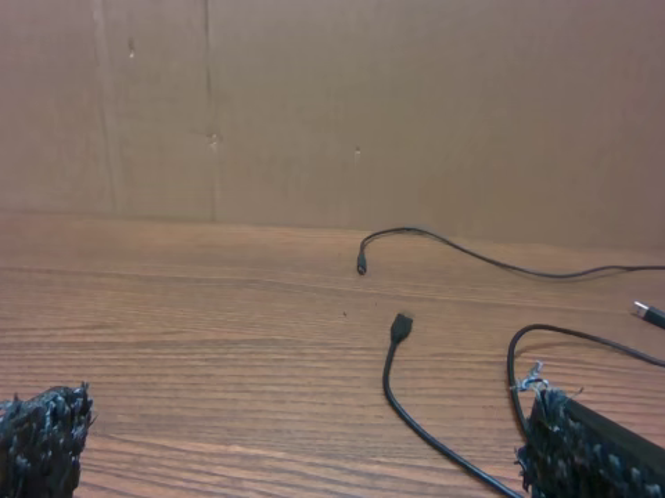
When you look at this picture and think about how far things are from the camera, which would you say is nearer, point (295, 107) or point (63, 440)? Point (63, 440).
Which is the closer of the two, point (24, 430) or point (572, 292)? Point (24, 430).
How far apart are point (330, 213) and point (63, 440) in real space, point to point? 22.1 inches.
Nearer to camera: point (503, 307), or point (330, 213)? Point (503, 307).
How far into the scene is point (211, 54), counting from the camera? 21.6 inches.
